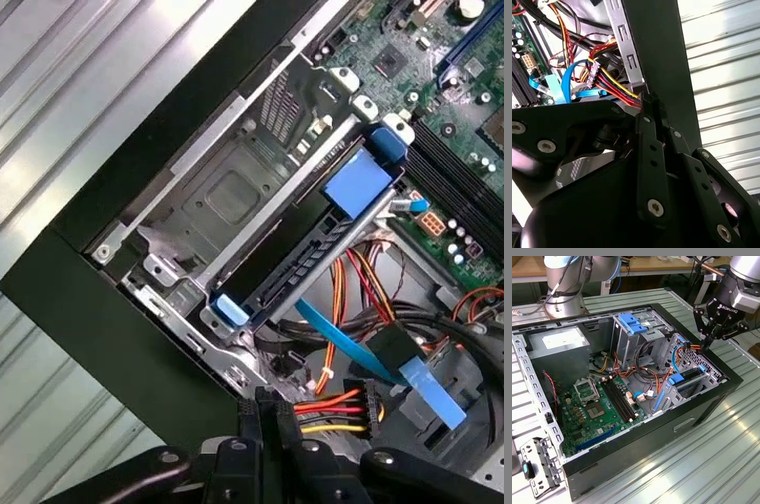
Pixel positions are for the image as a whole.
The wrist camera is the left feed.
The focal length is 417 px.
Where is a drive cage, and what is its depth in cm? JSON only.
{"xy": [230, 200], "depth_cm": 34.4}
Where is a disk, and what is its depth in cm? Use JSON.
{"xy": [307, 258], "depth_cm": 19.8}
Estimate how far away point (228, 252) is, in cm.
19.4
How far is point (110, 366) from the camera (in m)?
0.177
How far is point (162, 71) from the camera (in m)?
0.346
